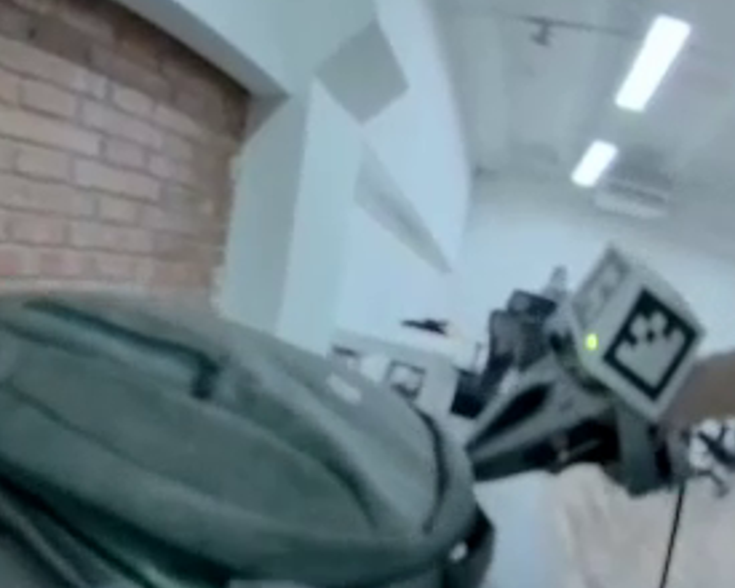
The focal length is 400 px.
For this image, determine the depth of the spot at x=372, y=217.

about 230.2cm

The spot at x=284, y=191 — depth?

about 107.0cm

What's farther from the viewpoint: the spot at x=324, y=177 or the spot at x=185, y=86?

the spot at x=324, y=177

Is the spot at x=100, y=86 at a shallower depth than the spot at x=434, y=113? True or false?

true

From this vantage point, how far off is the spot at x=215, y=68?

about 94.7cm

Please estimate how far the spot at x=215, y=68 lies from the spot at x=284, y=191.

about 36.1cm

